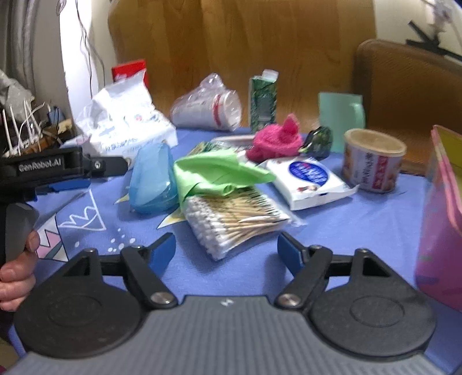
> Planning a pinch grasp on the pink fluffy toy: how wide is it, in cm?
6.2cm
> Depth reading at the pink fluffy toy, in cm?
25.7cm
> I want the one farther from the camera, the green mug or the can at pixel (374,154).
The green mug
